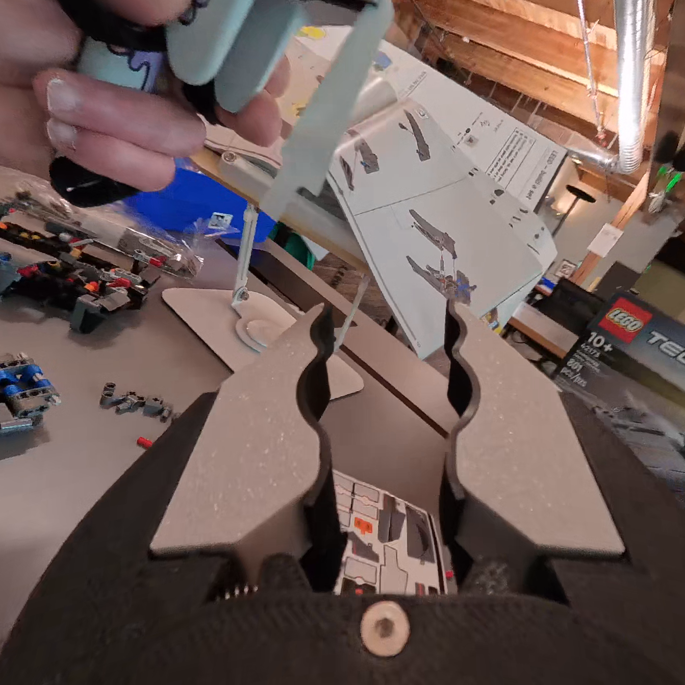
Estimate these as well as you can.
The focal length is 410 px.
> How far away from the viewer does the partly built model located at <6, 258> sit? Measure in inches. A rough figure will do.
Close to 14 inches.
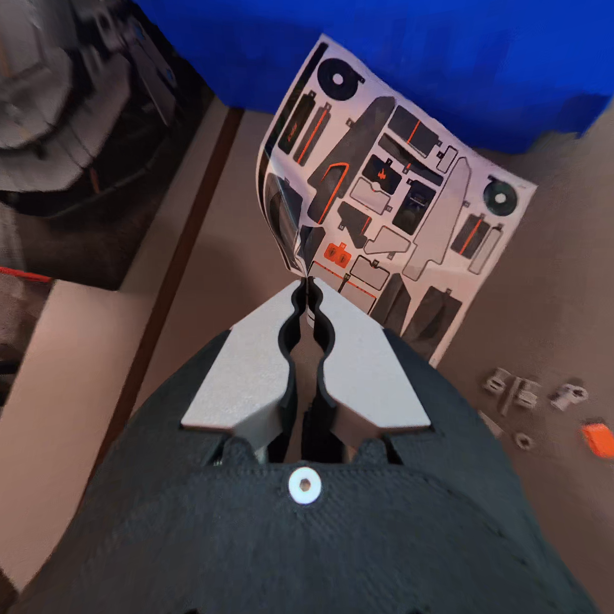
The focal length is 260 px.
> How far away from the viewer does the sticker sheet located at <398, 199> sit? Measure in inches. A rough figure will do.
Close to 6 inches.
